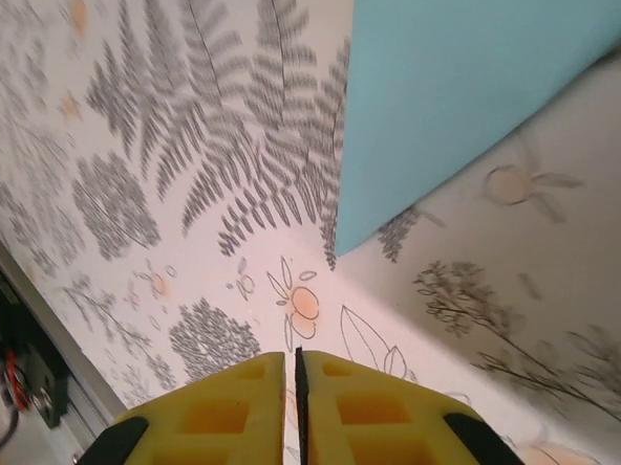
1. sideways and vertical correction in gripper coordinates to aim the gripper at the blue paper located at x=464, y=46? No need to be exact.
1 inch to the right, 3 inches up
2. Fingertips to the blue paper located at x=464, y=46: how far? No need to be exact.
About 3 inches
